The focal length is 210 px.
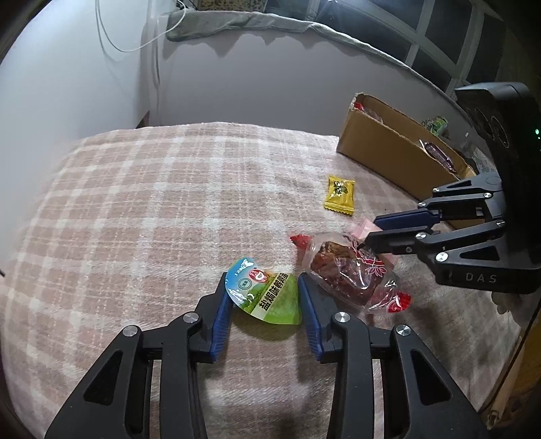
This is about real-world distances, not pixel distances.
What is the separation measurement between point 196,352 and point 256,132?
9.22 inches

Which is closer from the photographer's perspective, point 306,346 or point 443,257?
point 443,257

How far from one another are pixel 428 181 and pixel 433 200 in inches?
3.68

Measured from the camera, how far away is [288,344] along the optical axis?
4.14 inches

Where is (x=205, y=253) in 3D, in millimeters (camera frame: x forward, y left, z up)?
(134, 41, -19)

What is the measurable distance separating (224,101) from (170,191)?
21.55 inches

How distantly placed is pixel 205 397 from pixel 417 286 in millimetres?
183

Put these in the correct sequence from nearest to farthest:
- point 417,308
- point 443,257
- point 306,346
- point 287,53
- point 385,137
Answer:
point 443,257 → point 306,346 → point 417,308 → point 385,137 → point 287,53

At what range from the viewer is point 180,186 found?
0.541 feet

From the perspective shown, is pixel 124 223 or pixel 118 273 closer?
pixel 118 273

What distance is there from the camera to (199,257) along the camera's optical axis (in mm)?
131

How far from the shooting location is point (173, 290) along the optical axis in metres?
0.114

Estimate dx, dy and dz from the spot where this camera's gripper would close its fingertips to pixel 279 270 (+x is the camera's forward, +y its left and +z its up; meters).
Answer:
(0.005, -0.009, 0.004)

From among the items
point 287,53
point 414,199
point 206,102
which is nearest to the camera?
point 414,199

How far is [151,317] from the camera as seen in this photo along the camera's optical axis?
100 millimetres

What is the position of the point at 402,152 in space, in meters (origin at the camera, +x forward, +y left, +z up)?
(0.194, -0.157, 0.084)

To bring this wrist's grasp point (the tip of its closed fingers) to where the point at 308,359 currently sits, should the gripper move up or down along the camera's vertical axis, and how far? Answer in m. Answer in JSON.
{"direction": "down", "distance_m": 0.043}

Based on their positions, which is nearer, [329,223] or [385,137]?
[329,223]

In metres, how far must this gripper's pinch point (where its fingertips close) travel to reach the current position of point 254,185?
0.084

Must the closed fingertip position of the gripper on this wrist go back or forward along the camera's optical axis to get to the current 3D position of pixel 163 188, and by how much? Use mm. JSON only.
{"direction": "forward", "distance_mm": 30}

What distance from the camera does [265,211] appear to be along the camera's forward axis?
0.164 meters

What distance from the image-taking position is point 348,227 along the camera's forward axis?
0.169m

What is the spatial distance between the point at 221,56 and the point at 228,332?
651 millimetres

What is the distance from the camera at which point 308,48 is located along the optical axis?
0.448 meters

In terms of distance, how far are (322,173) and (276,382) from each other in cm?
19.2

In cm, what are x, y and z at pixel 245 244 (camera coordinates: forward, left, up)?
(14.3, 1.4, -1.4)

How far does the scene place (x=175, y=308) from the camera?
10.8 centimetres
